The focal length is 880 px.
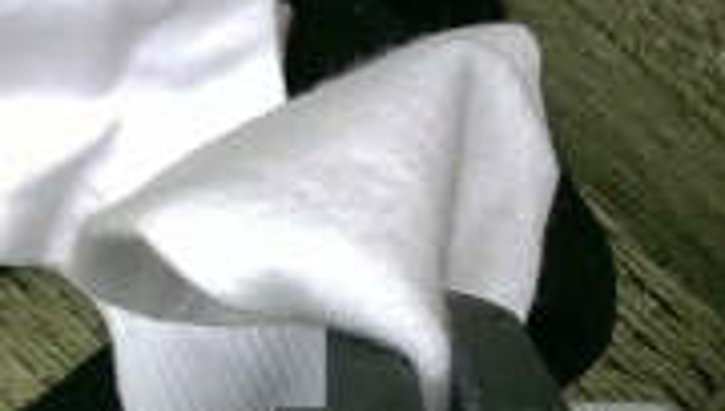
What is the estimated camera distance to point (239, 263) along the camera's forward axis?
3.93 inches

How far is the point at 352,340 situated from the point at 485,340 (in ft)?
0.05

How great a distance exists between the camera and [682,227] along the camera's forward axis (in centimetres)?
24.2

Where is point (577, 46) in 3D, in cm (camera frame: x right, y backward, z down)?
(5.9, -25.1, -4.3)

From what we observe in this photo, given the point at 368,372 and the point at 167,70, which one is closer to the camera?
the point at 368,372

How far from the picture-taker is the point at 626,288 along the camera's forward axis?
0.24 metres

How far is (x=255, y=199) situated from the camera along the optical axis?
10.5cm

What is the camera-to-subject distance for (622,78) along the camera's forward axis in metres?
0.25

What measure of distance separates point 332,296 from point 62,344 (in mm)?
153

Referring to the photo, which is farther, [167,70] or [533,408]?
[167,70]

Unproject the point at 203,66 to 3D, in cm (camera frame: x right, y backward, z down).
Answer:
(-3.6, -20.4, -3.1)

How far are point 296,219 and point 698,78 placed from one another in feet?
0.56

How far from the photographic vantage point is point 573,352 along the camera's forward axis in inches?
8.99

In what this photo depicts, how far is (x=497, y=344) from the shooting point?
0.314 feet

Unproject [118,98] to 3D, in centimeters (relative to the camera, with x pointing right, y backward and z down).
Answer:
(-5.5, -20.0, -2.4)

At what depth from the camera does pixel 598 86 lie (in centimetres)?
24.9

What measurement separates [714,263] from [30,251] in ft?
0.58

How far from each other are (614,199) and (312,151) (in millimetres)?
144

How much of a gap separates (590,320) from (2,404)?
157 millimetres

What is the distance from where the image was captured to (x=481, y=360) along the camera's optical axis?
9.1cm
